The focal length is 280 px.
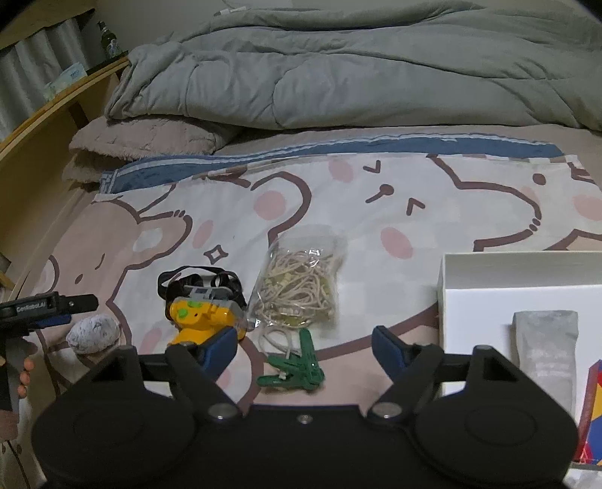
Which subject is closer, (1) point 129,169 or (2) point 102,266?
(2) point 102,266

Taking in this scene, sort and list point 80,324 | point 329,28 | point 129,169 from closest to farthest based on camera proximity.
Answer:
point 80,324 → point 129,169 → point 329,28

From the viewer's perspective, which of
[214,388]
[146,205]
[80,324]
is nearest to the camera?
[214,388]

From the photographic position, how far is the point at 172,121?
0.51 metres

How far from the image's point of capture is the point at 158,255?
37.3 centimetres

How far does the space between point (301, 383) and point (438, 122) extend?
1.672ft

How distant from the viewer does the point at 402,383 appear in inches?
2.66

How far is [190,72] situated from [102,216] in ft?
1.18

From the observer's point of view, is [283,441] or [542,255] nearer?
[283,441]

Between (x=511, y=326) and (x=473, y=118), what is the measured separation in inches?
17.01

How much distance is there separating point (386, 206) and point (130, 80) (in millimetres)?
588

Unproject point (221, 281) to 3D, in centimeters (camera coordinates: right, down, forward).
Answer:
(-8.7, 2.1, 27.6)

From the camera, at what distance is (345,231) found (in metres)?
0.31

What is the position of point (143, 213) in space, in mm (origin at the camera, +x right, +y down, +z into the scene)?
(-295, -87, 438)

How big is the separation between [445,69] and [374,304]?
0.50 metres

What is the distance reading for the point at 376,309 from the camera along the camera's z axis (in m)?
0.25

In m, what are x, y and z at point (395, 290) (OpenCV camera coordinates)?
(0.084, 0.028, 0.257)

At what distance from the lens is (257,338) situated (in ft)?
0.85

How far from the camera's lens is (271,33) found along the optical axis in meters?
0.54

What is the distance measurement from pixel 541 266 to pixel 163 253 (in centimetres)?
46.4

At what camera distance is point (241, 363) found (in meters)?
0.24

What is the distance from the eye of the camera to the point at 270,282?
0.875 feet

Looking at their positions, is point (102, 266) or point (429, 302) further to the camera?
point (102, 266)
